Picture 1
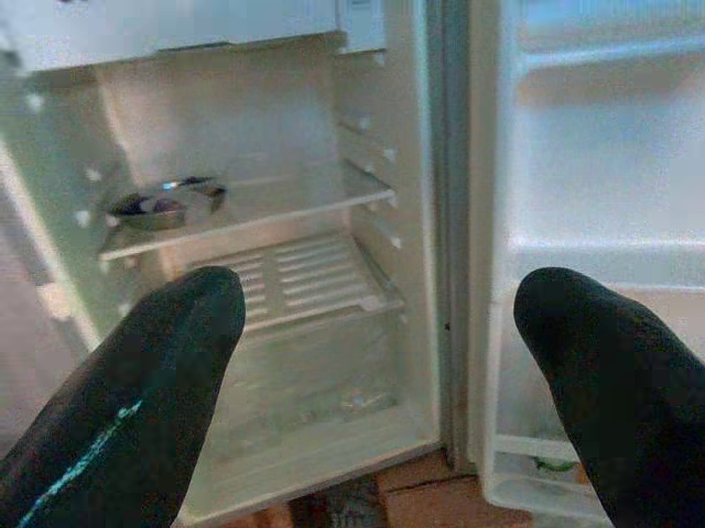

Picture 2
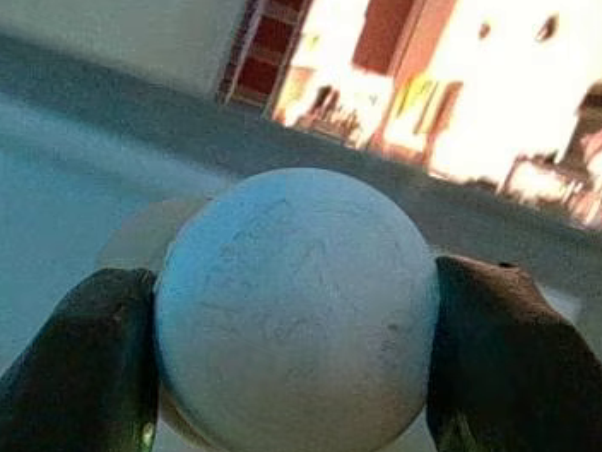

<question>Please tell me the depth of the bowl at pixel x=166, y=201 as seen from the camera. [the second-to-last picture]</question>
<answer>It's 0.554m away.</answer>
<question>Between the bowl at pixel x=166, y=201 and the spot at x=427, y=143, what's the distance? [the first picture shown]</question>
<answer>Around 0.326m, point to point.</answer>
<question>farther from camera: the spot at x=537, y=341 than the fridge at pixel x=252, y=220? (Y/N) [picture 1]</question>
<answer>N.</answer>
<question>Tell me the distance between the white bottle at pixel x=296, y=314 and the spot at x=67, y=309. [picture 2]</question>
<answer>Estimated: 0.028m.</answer>
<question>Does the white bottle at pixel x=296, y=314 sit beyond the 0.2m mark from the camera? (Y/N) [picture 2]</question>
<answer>N.</answer>
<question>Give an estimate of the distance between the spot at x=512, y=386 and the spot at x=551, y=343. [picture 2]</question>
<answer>That's roughly 0.007m.</answer>
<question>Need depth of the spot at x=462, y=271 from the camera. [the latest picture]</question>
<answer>Its depth is about 0.090m.</answer>
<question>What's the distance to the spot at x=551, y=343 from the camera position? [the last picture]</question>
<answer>Somewhere near 0.074m.</answer>
